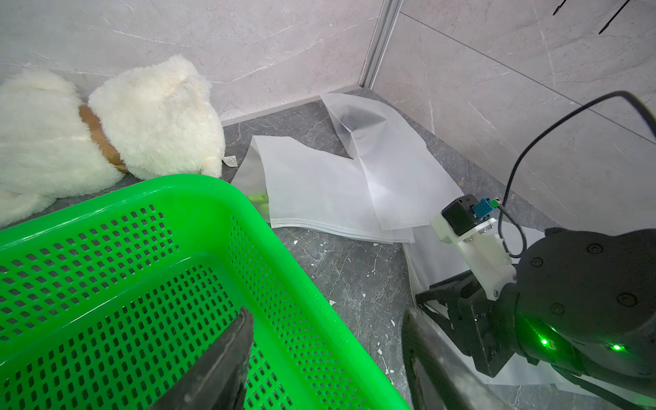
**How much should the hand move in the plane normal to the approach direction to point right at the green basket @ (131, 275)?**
You'd move 20.4 centimetres left and 8.9 centimetres down.

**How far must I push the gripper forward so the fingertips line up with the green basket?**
11.5 centimetres along the approach axis.

